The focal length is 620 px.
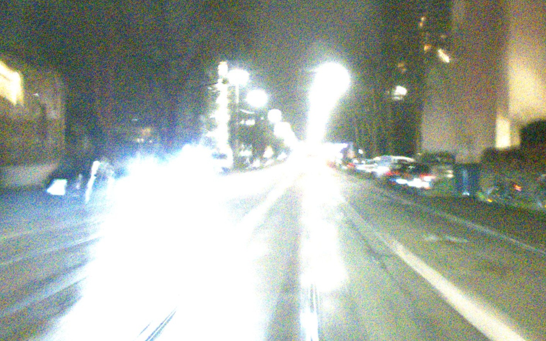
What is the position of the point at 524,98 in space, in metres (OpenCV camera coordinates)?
(15.73, -4.31, 38.03)

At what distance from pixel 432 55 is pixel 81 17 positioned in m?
20.5

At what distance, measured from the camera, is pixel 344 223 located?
49.0ft

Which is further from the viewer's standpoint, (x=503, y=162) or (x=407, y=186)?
(x=407, y=186)

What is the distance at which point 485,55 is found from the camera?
51.5 m

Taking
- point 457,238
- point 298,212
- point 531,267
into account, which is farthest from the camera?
point 298,212

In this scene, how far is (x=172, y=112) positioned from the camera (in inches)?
1644

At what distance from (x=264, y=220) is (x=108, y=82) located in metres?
17.0

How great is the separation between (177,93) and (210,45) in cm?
382

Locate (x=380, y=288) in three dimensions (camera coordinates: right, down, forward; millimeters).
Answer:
(1288, 1337, 7407)

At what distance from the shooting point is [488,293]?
7077 mm

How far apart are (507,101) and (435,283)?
130 feet

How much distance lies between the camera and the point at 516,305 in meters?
6.57

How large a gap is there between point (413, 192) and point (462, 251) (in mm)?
17030

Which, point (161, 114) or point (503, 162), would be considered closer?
point (503, 162)

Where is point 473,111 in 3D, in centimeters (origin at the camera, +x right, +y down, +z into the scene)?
(1705, -481, 5203)

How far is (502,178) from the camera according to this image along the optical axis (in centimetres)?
2154

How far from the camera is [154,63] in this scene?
44.1 meters

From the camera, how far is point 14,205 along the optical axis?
21.2 meters

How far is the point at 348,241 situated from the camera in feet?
39.2

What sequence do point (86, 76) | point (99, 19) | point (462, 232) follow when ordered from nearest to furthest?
point (462, 232) < point (86, 76) < point (99, 19)

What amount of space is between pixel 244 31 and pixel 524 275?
1165 inches

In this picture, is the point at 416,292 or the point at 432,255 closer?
the point at 416,292
